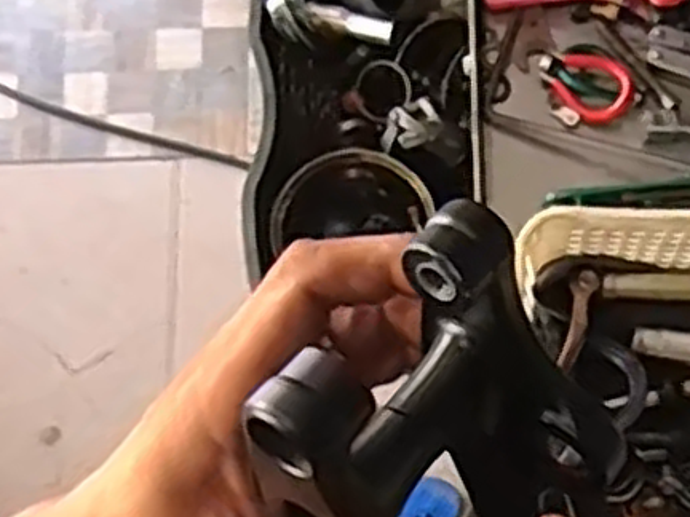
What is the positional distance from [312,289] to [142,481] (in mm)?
66

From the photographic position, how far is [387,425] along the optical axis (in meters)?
0.26

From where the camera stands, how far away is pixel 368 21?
2.220 ft

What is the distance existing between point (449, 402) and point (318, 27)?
0.44 meters

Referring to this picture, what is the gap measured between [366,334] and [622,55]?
34.1 cm

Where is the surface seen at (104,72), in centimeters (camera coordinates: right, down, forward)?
(-33.5, -26.6, 161.1)

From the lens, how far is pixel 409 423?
0.850ft

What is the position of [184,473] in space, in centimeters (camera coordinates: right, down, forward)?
(-4.0, 5.5, 27.0)

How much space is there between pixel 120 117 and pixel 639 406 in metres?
1.20

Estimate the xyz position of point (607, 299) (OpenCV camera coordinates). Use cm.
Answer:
(13.4, 2.0, 50.3)

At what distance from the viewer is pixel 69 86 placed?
1576mm

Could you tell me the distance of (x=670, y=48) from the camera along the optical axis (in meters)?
0.55

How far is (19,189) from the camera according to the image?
1.58 m

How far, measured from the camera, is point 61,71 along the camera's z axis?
1.63 meters

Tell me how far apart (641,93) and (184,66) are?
109.0cm

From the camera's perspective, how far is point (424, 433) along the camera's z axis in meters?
0.26

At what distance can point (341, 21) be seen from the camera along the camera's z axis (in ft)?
2.21

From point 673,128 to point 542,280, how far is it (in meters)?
0.12

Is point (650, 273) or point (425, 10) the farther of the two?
point (425, 10)
